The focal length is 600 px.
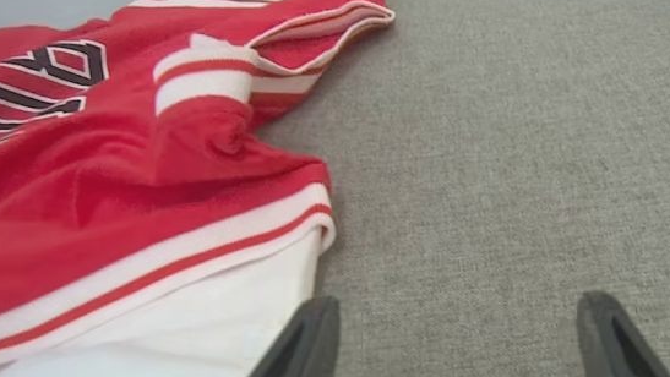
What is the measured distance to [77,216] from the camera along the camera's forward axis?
211mm

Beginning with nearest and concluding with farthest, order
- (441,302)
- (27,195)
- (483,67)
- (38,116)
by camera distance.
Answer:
(441,302), (27,195), (483,67), (38,116)

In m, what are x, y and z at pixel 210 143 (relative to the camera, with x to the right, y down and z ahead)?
(-0.036, -0.013, 0.197)

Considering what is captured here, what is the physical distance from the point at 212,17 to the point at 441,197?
0.20 meters

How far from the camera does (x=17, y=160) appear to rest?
9.67 inches

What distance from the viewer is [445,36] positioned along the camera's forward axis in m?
0.28

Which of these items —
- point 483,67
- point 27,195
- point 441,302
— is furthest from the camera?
point 483,67

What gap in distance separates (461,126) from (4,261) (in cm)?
14.9

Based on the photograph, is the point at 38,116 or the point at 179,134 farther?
the point at 38,116

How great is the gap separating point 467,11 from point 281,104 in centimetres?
11.2

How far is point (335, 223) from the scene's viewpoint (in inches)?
7.77

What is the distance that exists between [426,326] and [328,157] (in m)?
0.09

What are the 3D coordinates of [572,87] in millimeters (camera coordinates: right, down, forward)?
(89, -39, 221)

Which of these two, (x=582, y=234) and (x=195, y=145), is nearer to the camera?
(x=582, y=234)

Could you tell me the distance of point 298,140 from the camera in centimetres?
23.9

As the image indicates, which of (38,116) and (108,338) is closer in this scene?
(108,338)

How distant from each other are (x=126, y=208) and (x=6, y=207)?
4.2 centimetres

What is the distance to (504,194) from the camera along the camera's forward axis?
186 mm

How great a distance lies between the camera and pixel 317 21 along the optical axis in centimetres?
29.2

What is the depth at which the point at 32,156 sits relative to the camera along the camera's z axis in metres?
0.25

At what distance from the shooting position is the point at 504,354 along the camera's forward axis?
0.14 metres

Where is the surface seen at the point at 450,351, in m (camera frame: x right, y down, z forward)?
(0.029, 0.042, 0.150)
